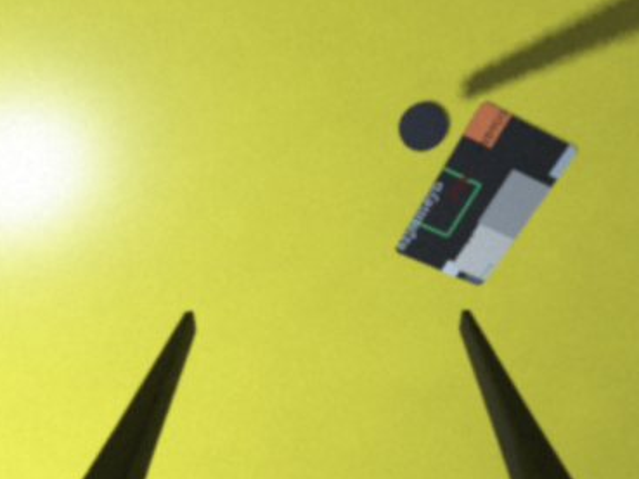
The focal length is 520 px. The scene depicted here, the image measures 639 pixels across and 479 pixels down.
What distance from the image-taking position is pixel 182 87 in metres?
0.237

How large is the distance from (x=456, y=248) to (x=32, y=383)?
262 millimetres

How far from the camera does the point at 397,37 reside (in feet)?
0.736

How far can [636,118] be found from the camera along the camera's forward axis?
0.778 feet

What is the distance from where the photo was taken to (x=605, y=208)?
0.259 meters

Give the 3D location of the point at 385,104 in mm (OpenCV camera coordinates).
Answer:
(30, -61, 238)

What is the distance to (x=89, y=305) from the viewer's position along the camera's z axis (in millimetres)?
293

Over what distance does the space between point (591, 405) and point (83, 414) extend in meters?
0.322

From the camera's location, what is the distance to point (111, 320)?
298 millimetres

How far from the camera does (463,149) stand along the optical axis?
245mm

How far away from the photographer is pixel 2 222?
270 millimetres

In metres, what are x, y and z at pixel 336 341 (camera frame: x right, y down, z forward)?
(0.010, 0.060, 0.302)

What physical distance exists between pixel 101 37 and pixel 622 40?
0.726 ft
